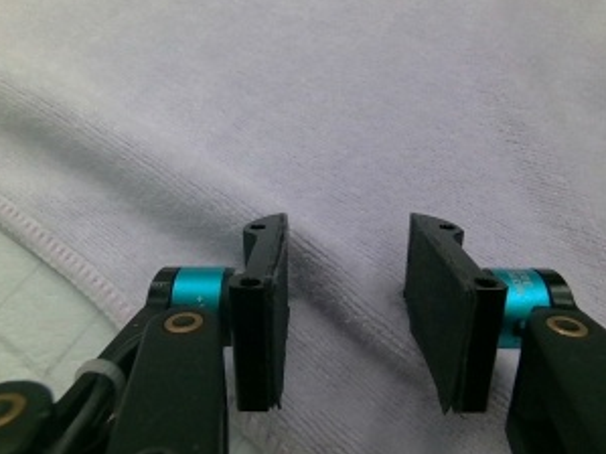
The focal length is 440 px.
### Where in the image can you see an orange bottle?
No orange bottle in this image

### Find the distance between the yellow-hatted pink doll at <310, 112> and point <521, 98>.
Not found

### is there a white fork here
No

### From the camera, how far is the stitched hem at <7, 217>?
126 millimetres

